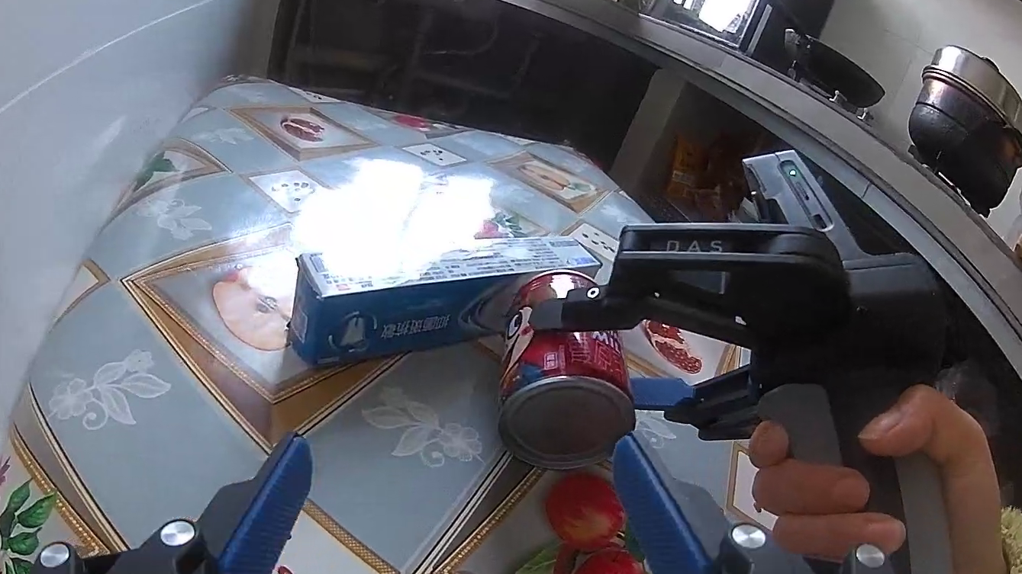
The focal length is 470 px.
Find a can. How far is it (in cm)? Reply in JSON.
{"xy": [564, 377], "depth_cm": 19.1}
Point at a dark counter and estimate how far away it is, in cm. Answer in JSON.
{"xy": [683, 38], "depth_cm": 88.2}
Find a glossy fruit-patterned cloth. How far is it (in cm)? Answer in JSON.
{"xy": [190, 389], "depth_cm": 18.7}
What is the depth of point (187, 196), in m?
0.291
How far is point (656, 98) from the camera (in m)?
1.055
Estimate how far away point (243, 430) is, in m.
0.185
